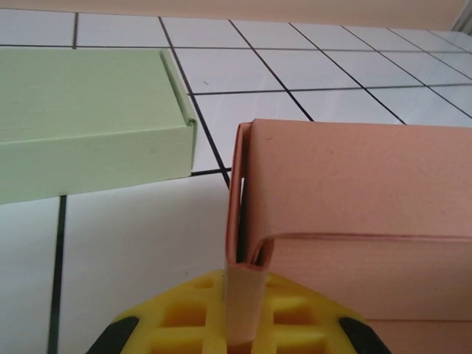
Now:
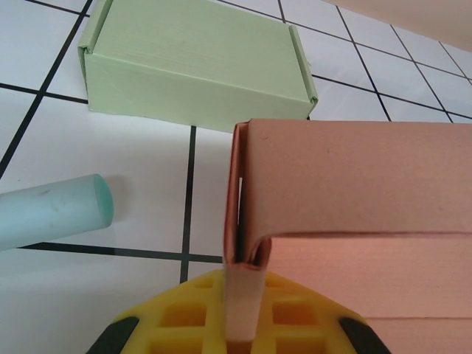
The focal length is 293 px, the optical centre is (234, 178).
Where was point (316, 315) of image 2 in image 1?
on the gripper
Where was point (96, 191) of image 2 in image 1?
out of view
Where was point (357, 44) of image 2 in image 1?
[257, 49]
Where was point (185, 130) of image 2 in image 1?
[51, 204]
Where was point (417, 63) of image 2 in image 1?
[324, 51]
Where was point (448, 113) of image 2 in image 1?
[366, 89]
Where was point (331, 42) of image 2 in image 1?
[228, 54]
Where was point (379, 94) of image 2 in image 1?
[290, 91]
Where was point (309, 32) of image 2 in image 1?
[202, 52]
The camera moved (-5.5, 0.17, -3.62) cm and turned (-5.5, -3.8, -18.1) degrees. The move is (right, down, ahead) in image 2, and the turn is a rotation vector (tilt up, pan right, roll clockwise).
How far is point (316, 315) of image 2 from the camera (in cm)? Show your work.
In image 1: it moves with the camera, so can't triangulate
Estimated depth: about 6.5 cm
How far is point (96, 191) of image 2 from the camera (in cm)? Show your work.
In image 1: out of view, so can't triangulate
Estimated depth: about 12.6 cm
